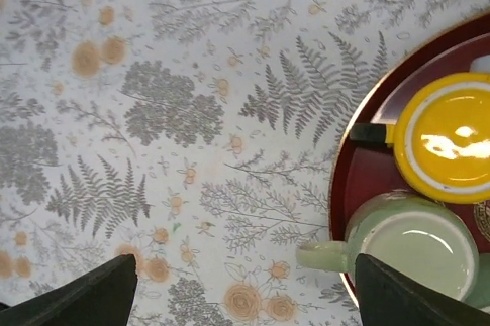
### With the camera's rightward direction counted as positive, is the sideways correction the gripper needs to line up with the yellow mug at [464, 139] positive or negative?
positive

### Swinging the camera to the left, is the pale green ceramic mug at [412, 233] lost from view earlier or later than the middle of the current shot?
earlier

### Suppose the gripper picks items starting from the bottom of the frame and working up. Which of the yellow mug at [464, 139] or the pale green ceramic mug at [412, 233] does it pick second?
the yellow mug

